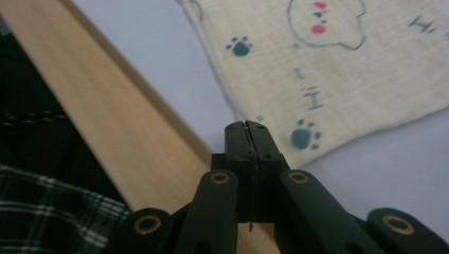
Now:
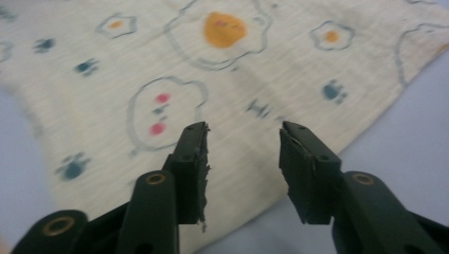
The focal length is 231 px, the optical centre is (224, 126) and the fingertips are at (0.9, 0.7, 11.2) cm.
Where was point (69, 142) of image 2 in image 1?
[232, 27]
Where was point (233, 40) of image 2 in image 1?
out of view
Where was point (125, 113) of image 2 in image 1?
[284, 13]
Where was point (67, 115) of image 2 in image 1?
[226, 6]
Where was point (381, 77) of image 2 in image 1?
out of view
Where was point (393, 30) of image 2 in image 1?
out of view
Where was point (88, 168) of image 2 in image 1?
[253, 51]
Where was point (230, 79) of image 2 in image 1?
out of view
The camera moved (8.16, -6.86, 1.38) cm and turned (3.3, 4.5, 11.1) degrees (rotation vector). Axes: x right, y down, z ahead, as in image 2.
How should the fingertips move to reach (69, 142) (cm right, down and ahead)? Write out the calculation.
Match in image 1: (232, 27)
Lens distortion: small
Without the rotation = (232, 27) rotated by (-3.3, -4.5, -11.1) degrees = (196, 44)
Parallax in x = 196 − 69 = 127 px
Pixels from centre = 196 − 224 = -28 px
Depth = (focal length × move right − pixels from centre × move ahead) / parallax = (231 × 8.16 − (-28) × 1.38) / 127 = (1884.96 − (-38.64)) / 127 = 1923.6 / 127 = 15.1 cm
Right of the camera = (x − centre x) × depth / focal length = (69 − 224) × 15.1 / 231 = -10.1 cm
Down from the camera = (y − centre y) × depth / focal length = (142 − 126) × 15.1 / 231 = 1.0 cm
Offset = (right, down, depth) − fingertips = (-10.1, 1.0, 15.1) − (0.9, 0.7, 11.2) = (-11.0, 0.3, 3.9) cm
Between the fingers? no
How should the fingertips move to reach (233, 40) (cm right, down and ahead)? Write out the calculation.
Match in image 1: out of view, so can't triangulate
Depth by eye ≈ 17.7 cm
Right of the camera = (x − centre x) × depth / focal length = (233 − 224) × 17.7 / 231 = 0.7 cm
Down from the camera = (y − centre y) × depth / focal length = (40 − 126) × 17.7 / 231 = -6.6 cm
Offset = (right, down, depth) − fingertips = (0.7, -6.6, 17.7) − (0.9, 0.7, 11.2) = (-0.2, -7.3, 6.5) cm
Between the fingers? no
